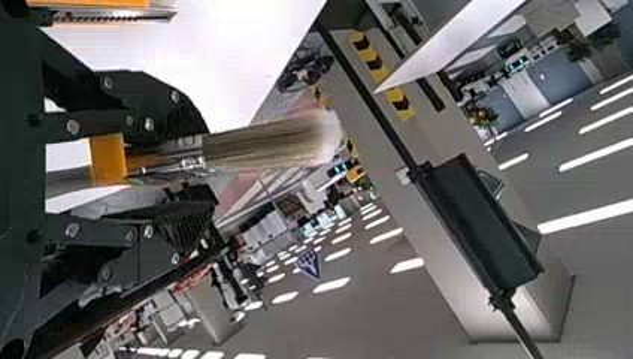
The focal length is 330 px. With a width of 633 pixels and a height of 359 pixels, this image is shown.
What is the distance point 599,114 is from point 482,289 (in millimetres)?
7703

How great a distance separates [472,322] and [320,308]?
9.657 feet

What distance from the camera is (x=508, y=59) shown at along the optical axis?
936.8 cm

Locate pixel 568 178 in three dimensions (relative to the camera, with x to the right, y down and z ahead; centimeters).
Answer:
(391.1, 1.2, 498.9)

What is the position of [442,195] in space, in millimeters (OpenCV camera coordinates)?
(665, 91, 1707)

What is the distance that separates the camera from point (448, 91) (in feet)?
9.130

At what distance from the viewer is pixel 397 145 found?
1710 millimetres

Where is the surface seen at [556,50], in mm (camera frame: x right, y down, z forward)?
(8155, -4357, 10919)

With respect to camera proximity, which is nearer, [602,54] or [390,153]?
[390,153]

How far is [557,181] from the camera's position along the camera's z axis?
5119mm

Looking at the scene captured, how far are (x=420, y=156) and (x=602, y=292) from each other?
171.3 cm

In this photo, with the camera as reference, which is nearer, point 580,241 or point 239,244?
point 580,241

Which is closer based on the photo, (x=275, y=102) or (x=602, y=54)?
(x=275, y=102)

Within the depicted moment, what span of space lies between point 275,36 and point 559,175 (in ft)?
20.604

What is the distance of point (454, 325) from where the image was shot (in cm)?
308.9

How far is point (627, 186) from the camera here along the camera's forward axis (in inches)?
147.37

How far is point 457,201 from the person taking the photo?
5.524 ft

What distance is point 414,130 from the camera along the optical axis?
253.9 centimetres

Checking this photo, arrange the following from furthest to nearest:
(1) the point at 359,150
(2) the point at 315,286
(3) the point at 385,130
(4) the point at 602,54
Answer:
(4) the point at 602,54 → (2) the point at 315,286 → (1) the point at 359,150 → (3) the point at 385,130

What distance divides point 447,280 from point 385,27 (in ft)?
7.068

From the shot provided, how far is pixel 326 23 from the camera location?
2.244 meters

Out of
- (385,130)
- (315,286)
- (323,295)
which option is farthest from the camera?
(315,286)

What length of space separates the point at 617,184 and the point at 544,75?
9.265 meters
